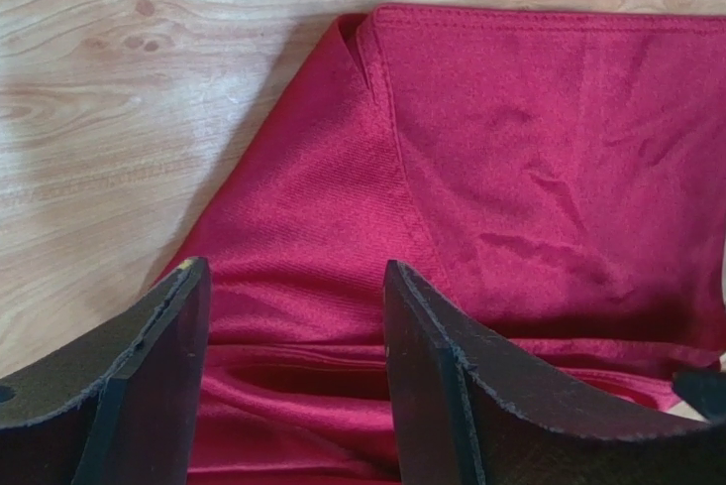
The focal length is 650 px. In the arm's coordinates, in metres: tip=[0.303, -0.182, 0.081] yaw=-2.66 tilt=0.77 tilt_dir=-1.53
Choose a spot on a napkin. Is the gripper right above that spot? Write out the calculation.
Napkin: at (535, 160)
Spot straight below the gripper: (217, 214)
Offset right in the image ≈ 0.134 m
Offset up in the image ≈ 0.011 m
Image right, in the arm's axes = (cos(yaw), sin(yaw)) = (cos(-2.66), sin(-2.66)) = (-0.886, -0.463)
Image up, in the arm's axes = (-sin(yaw), cos(yaw)) = (0.463, -0.886)
Move = offset right · image right + offset up · image up = 0.134 · (-0.886, -0.463) + 0.011 · (0.463, -0.886) = (-0.114, -0.072) m
Target = tip + move = (0.303, -0.182) + (-0.114, -0.072) = (0.189, -0.254) m
Length of the move = √((-0.114)² + (-0.072)²) = 0.135 m
Lined up (within 0.02 m)? 0.135 ≥ 0.02, so no
